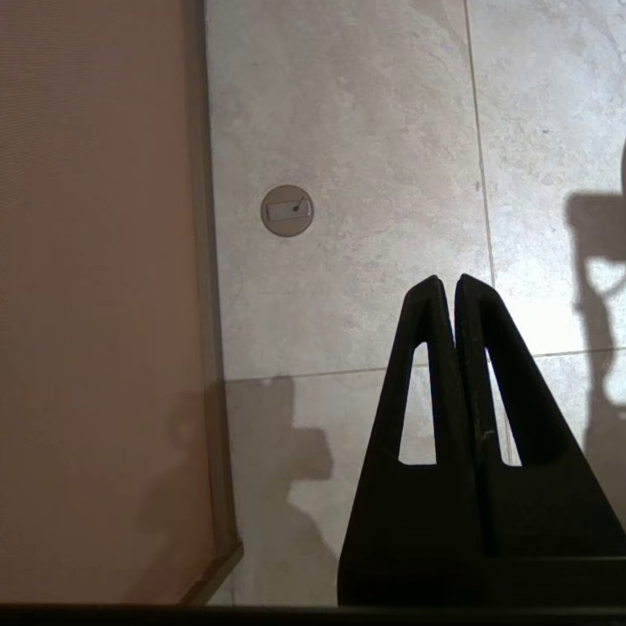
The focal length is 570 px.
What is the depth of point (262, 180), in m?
0.646
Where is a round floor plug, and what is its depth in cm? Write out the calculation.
Position in the image: (287, 211)
Endpoints: (261, 211), (314, 211)
Apparent size = 314 - 261 = 53 px
Actual size ≈ 6.0 cm
Depth = focal length × actual size / apparent size = 570 × 6.0 / 53 = 64.5 cm
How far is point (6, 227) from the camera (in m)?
0.306
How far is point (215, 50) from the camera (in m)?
0.661
